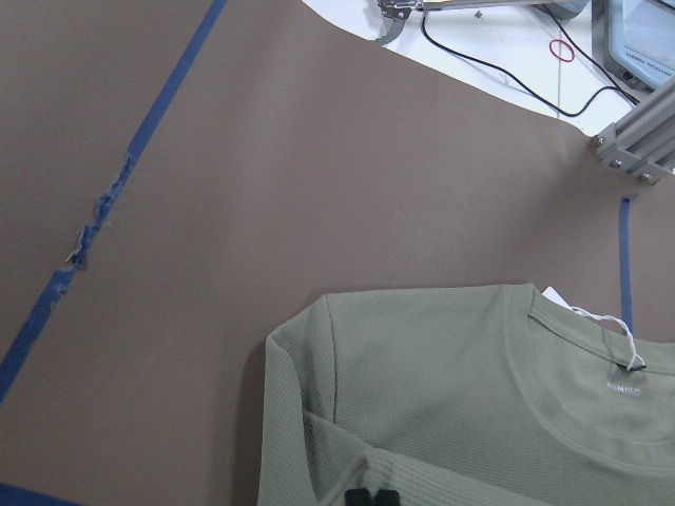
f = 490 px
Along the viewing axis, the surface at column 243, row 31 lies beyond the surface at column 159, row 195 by 3.1 in.
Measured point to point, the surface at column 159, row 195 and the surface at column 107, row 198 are 1.3 in apart.
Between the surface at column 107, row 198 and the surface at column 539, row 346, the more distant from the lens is the surface at column 539, row 346.
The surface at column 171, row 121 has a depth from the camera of 13.7 in.
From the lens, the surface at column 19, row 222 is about 11.5 in away.
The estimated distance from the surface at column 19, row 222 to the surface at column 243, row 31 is 9.0 in.
